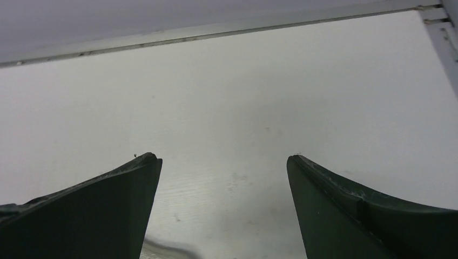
Looking down the gripper's axis, the fingertips are behind the whiteboard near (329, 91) by 18.1 cm.
The left/right gap between the gripper fingers and the whiteboard measures 15.4 cm right.
